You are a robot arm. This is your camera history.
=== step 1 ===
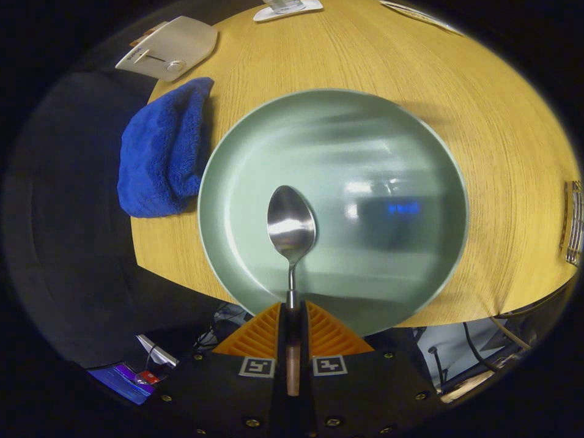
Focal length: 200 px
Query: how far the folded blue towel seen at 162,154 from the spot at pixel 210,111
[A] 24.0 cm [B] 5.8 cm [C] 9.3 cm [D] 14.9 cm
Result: C
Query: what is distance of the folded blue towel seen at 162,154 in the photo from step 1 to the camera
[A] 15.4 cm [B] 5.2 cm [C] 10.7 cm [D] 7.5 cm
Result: A
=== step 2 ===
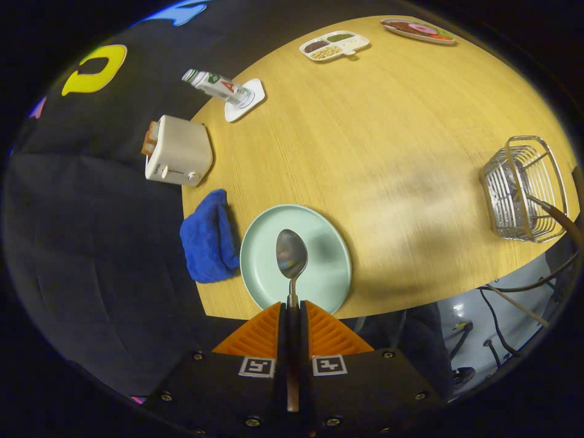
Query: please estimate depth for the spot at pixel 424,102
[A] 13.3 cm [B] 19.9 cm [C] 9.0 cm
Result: B
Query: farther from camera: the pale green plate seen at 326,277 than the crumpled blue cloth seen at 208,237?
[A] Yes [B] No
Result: B
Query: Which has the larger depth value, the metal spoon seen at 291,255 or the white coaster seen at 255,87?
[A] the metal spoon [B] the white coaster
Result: B
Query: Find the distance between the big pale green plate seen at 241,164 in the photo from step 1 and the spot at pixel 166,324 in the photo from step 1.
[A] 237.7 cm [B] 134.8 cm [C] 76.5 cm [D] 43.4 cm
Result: C
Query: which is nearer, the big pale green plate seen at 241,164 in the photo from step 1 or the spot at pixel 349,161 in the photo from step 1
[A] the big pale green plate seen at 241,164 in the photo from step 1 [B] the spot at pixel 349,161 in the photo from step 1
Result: B
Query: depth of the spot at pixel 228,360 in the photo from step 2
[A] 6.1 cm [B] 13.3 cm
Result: A
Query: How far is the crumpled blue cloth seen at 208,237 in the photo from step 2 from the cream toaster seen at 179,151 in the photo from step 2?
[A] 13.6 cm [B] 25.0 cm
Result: B
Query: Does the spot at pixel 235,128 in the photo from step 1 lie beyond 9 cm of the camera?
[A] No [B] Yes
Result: B
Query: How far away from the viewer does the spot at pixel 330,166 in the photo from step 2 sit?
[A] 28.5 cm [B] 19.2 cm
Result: A
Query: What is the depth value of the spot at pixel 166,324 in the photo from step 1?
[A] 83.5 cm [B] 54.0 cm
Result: B
